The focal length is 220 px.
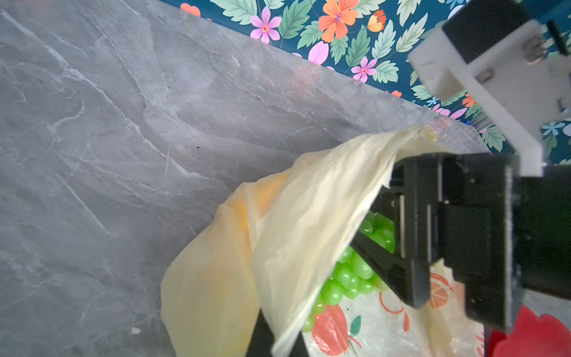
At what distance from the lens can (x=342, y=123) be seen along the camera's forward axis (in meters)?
0.372

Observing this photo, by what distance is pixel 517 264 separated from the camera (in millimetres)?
89

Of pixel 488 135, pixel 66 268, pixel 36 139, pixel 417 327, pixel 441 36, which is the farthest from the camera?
pixel 488 135

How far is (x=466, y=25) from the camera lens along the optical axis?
0.113 m

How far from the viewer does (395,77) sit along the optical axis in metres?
0.526

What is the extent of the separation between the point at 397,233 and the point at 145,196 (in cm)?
19.3

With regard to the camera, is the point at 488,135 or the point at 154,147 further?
the point at 488,135

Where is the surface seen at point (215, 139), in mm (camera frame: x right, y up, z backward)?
(-81, 42, -244)

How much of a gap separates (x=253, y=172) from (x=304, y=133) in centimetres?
11.1

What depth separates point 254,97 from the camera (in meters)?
0.307

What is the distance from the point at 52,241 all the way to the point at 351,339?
0.822 ft

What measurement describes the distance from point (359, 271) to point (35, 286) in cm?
22.8

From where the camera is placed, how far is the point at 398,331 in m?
0.226

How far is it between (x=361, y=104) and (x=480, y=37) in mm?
337

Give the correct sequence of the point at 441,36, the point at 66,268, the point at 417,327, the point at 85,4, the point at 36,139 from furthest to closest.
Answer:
1. the point at 85,4
2. the point at 417,327
3. the point at 36,139
4. the point at 66,268
5. the point at 441,36

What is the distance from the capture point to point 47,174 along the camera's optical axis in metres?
0.164

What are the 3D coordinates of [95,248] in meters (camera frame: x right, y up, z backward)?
(-0.140, -0.048, -0.155)

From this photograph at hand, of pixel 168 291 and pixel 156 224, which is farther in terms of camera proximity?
pixel 156 224

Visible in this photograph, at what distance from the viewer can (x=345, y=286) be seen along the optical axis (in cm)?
19.1

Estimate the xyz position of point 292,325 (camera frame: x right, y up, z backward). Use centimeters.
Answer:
(0.2, -4.3, -6.8)

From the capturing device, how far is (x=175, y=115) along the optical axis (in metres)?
0.237

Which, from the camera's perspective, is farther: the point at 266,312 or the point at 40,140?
the point at 40,140

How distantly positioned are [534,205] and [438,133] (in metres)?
0.539
